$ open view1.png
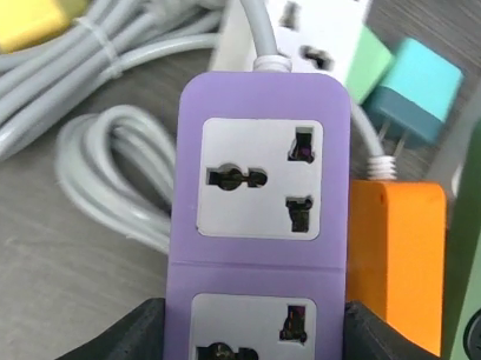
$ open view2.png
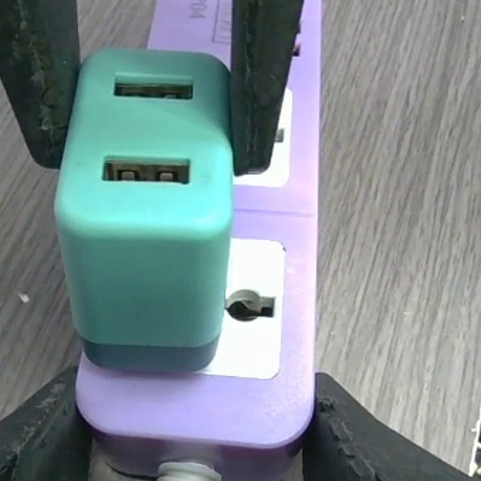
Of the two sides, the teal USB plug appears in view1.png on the right.
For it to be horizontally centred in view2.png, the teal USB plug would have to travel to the right.
